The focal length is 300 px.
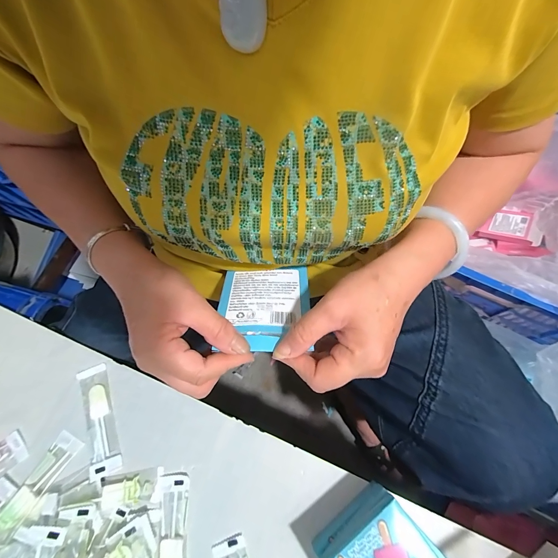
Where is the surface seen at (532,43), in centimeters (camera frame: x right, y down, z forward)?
(14.4, -13.3, 17.2)

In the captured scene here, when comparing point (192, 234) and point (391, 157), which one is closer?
point (391, 157)

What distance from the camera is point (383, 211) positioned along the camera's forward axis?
0.21 m

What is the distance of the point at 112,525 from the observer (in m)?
0.30

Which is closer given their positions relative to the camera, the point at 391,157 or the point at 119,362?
the point at 391,157

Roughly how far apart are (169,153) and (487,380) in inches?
13.30

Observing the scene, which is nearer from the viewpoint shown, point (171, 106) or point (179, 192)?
point (171, 106)

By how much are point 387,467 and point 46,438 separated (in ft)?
2.03

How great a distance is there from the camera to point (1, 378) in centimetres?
36.6

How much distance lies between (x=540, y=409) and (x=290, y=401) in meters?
0.53

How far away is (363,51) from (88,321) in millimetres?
422

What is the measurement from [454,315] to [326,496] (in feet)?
0.77

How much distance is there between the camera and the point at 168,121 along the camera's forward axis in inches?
7.28

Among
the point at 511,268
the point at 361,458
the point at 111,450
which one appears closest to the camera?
the point at 111,450

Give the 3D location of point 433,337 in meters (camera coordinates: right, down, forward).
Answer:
(0.165, 0.063, 0.324)

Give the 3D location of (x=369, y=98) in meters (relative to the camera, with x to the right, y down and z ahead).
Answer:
(0.052, -0.104, 0.174)

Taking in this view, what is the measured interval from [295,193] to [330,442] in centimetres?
67.0

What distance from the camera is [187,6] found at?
5.65 inches

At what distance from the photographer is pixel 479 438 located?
270 millimetres

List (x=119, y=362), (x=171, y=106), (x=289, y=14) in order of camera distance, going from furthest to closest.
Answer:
(x=119, y=362) → (x=171, y=106) → (x=289, y=14)

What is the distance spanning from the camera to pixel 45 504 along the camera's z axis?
0.30 meters

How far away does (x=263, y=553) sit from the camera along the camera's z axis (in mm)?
292

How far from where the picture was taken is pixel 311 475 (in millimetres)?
319
